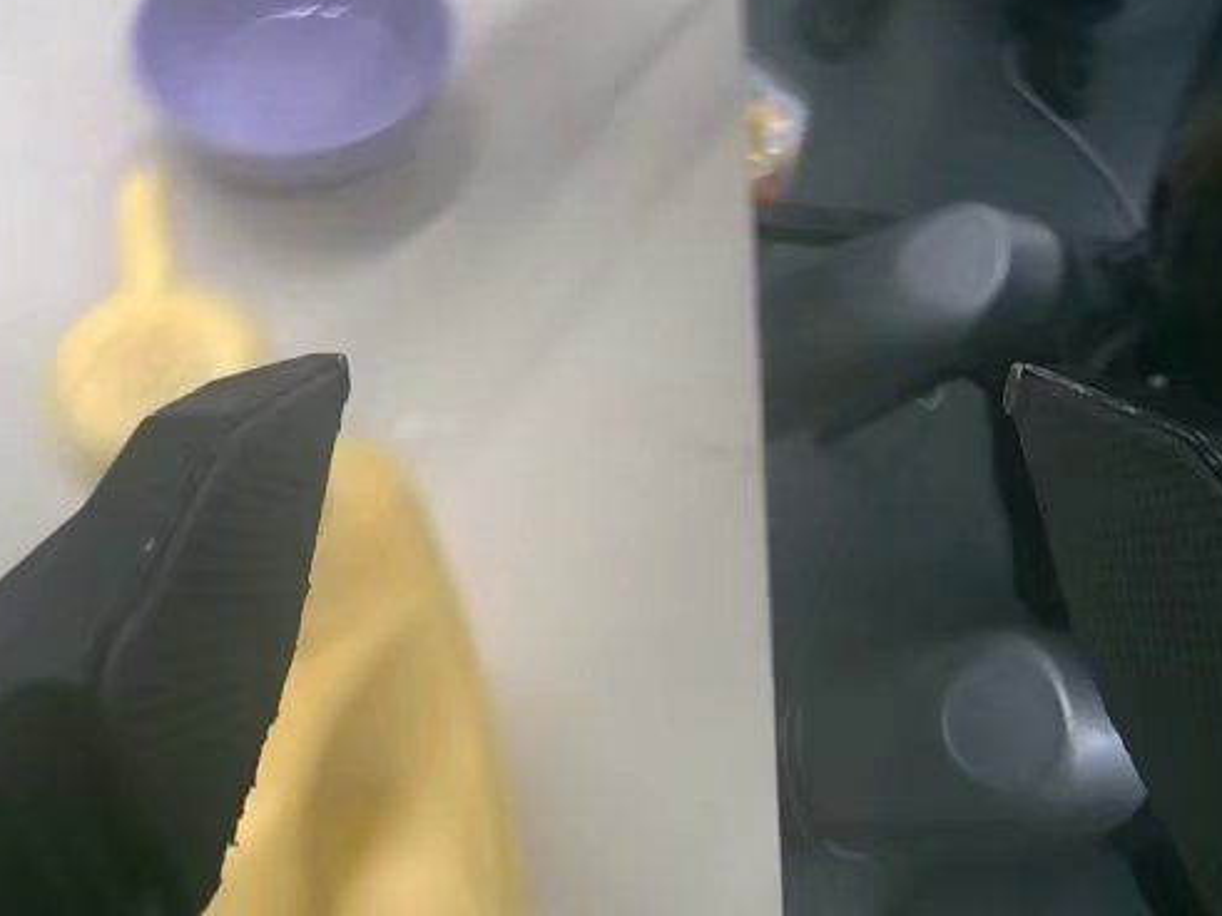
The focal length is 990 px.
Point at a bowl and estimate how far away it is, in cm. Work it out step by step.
Pixel: (292, 43)
Edges: (135, 57), (451, 57)
Apparent size = 451 - 135 = 316 px
Real size ≈ 12.6 cm
Distance from the camera = focal length * real size / apparent size = 990 * 12.6 / 316 = 39.5 cm
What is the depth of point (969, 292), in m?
0.510
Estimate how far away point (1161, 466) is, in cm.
7.7
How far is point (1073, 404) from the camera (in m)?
0.093
